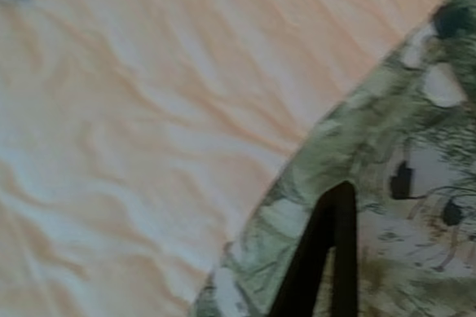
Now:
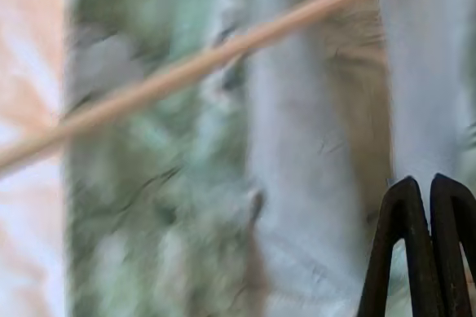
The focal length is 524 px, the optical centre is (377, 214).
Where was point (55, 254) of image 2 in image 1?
[231, 206]
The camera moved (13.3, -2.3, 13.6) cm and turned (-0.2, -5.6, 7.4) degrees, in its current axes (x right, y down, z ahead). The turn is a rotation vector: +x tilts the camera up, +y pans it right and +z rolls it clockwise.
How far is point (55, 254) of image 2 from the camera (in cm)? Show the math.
Same point in image 1: (231, 206)
Lens distortion: small
Without the rotation = (231, 206) rotated by (0.2, 5.6, -7.4) degrees = (285, 220)
Shift in x = 285 - 55 = 230 px
Pixels from centre = 285 - 377 = -92 px
Depth = (focal length × move right - pixels from centre × move ahead) / shift = (524 × 13.3 - (-92) × 13.6) / 230 = (6969.2 - (-1251.2)) / 230 = 8220.4 / 230 = 35.7 cm
